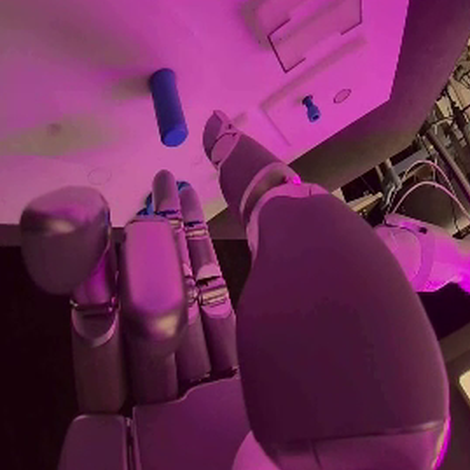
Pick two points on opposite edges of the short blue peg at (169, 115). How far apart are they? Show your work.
Actual size ≈ 4.2 cm
Endpoints: (160, 71), (176, 146)
Size in the image = sqrt((176 - 160)^2 + (146 - 71)^2) = 77 px
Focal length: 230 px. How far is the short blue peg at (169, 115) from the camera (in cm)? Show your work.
Depth = focal length * actual size / size in the image = 230 * 4.2 / 77 = 12.5 cm
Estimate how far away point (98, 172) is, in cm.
17.6
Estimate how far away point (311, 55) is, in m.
0.171
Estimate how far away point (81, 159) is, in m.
0.152
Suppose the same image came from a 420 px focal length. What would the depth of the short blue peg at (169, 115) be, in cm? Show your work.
Depth = focal length * actual size / size in the image = 420 * 4.2 / 77 = 22.9 cm
